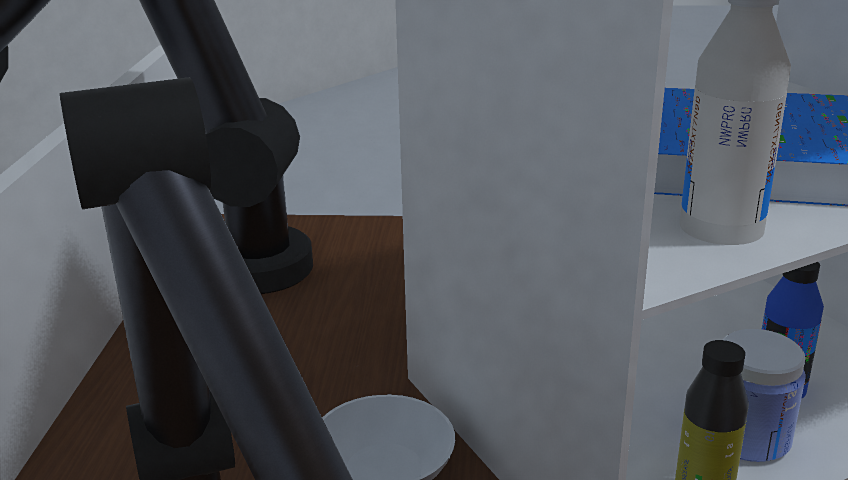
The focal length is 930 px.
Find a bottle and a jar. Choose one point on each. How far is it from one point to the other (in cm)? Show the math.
Bottle: at (735, 127), depth ≈ 61.1 cm
Jar: at (770, 392), depth ≈ 75.9 cm
Difference in the image plane ≈ 21.3 cm
Depth difference = 75.9 - 61.1 = 14.8 cm
Distance = sqrt(difference in the image plane^2 + depth difference^2) = sqrt(21.3^2 + 14.8^2) = 25.9 cm
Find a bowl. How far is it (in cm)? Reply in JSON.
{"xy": [391, 437], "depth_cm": 83.6}
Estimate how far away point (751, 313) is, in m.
1.014
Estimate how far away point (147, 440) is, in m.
0.641
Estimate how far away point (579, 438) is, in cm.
66.0
